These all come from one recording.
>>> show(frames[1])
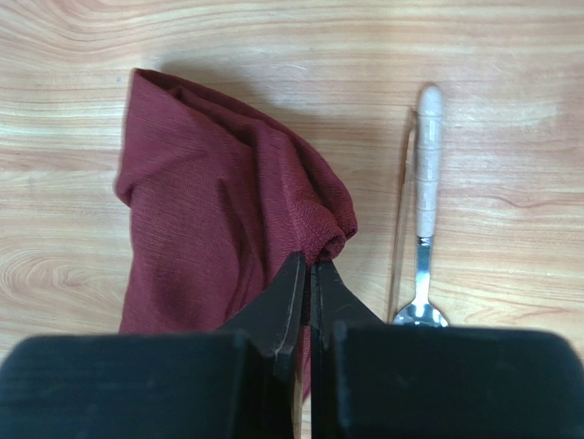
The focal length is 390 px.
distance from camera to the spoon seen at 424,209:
0.197 metres
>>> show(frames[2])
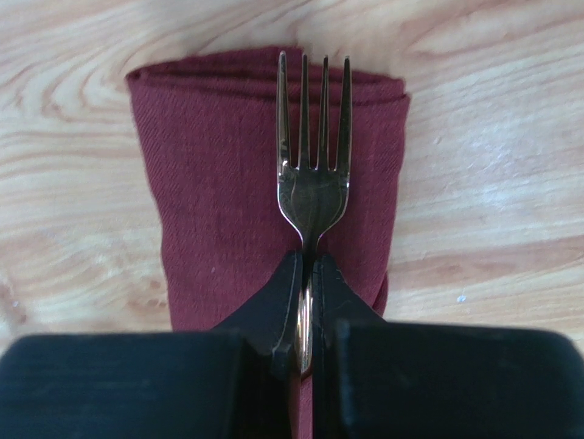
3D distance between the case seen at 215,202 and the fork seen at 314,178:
0.055 metres
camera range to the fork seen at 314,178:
0.130 metres
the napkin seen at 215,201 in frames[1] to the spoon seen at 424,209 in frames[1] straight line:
0.106 metres
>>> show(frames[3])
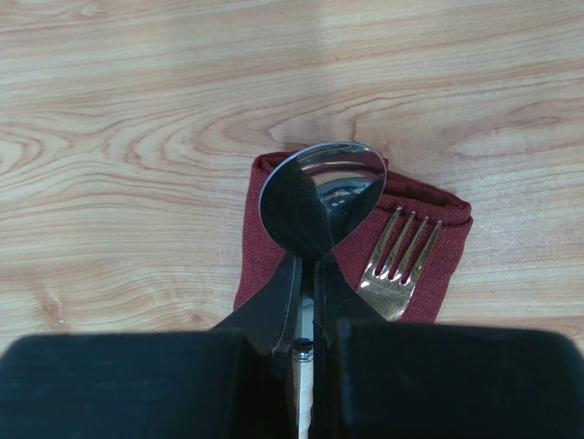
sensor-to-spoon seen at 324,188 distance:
0.146 metres
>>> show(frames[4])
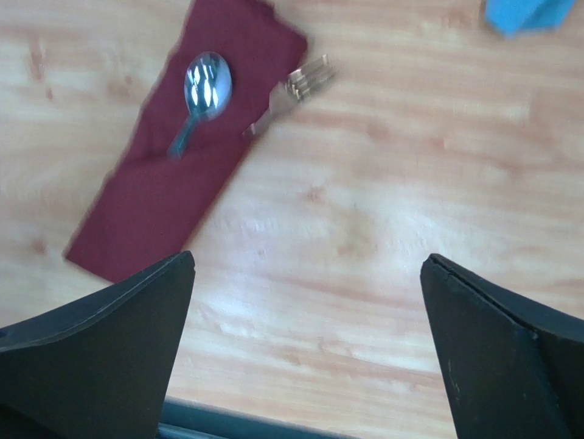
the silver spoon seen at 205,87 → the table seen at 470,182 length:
0.230 metres
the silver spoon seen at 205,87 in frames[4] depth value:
0.323 metres
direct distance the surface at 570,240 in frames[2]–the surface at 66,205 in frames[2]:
0.226 metres
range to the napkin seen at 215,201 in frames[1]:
0.200 metres
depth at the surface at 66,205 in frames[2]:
0.192 metres
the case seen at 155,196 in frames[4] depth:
0.329 metres
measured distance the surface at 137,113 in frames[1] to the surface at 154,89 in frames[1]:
0.016 metres
